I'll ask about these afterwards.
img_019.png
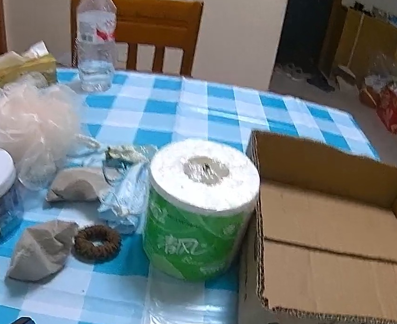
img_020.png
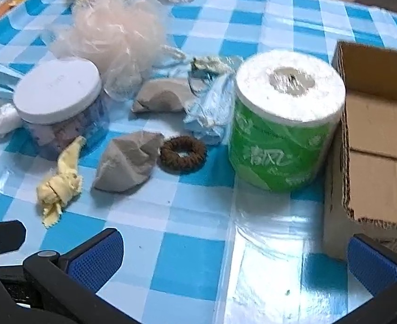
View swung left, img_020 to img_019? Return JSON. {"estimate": "no"}
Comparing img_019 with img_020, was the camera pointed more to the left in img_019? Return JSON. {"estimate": "no"}
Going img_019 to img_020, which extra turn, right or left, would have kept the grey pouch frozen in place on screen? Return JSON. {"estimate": "right"}
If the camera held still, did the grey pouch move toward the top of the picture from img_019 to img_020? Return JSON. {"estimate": "yes"}
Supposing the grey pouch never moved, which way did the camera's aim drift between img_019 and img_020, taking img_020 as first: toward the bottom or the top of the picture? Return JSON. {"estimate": "the top"}
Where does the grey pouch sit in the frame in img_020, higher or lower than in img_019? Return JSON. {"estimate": "higher"}
